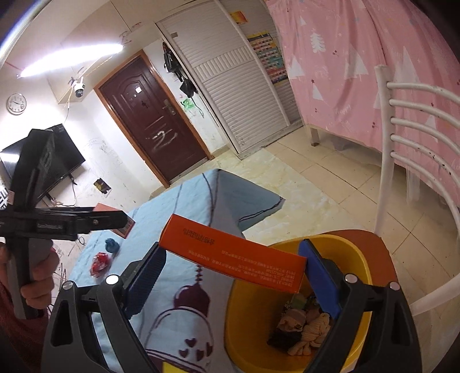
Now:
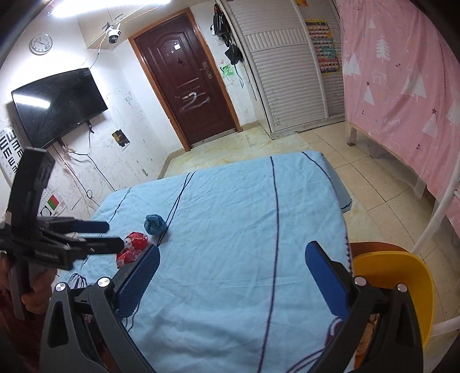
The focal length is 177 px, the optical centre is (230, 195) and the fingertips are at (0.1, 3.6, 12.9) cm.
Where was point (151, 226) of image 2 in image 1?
[108, 246]
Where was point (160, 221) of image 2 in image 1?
[113, 242]
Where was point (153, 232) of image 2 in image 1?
[110, 251]
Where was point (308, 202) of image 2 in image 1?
[189, 211]
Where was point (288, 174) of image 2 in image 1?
[185, 194]
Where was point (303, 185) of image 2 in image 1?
[191, 199]
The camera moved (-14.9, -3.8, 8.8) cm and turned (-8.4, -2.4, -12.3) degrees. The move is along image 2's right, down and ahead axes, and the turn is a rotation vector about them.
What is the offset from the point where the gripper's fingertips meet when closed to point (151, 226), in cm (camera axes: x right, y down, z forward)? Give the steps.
Same point in image 1: (108, 246)
Lens distortion: too large to triangulate
Depth by eye ≈ 23.8 cm
Right of the camera ≈ -11.6 cm
Down from the camera ≈ 4.6 cm
Offset = (right, down, depth) − fingertips = (-11.6, 4.6, 23.8) − (0.1, 3.6, 12.9) = (-11.7, 1.0, 10.9) cm
Between the fingers? no
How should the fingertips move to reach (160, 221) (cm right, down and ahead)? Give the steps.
Same point in image 1: (113, 242)
Lens distortion: too large to triangulate
Depth by eye ≈ 24.4 cm
Right of the camera ≈ -10.3 cm
Down from the camera ≈ 3.8 cm
Offset = (right, down, depth) − fingertips = (-10.3, 3.8, 24.4) − (0.1, 3.6, 12.9) = (-10.4, 0.2, 11.5) cm
Between the fingers? no
